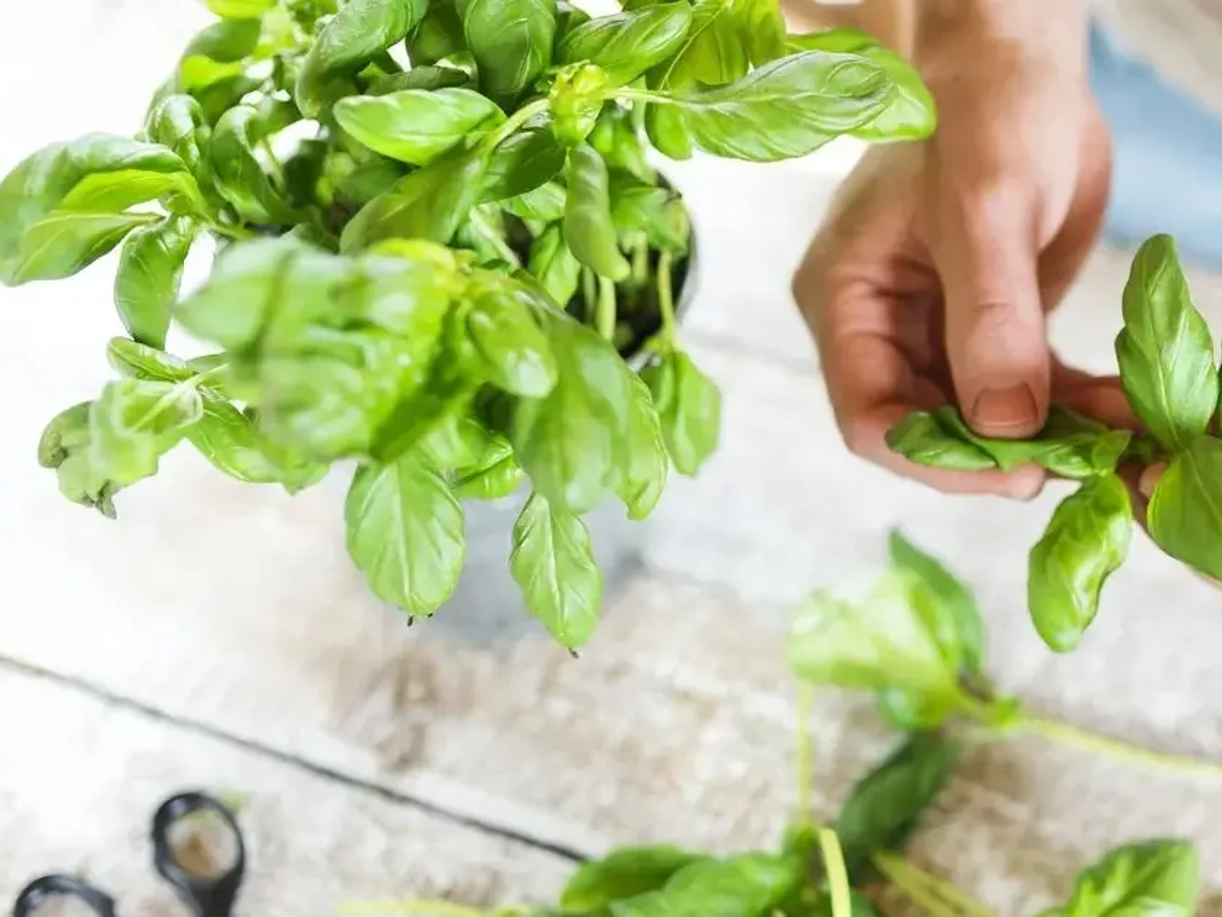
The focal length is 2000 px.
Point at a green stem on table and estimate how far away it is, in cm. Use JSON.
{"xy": [1167, 760], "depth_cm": 63.0}
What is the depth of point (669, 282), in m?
0.566
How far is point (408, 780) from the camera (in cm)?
62.5
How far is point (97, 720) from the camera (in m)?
0.631
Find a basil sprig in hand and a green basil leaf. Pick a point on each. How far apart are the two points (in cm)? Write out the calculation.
Basil sprig in hand: pixel (1197, 446), depth ≈ 44.1 cm
Green basil leaf: pixel (786, 105), depth ≈ 40.6 cm
Difference in the image plane ≈ 11.3 cm
Depth difference = 44.1 - 40.6 = 3.5 cm
Total distance = √(difference in the image plane² + depth difference²) = √(11.3² + 3.5²) = 11.8 cm
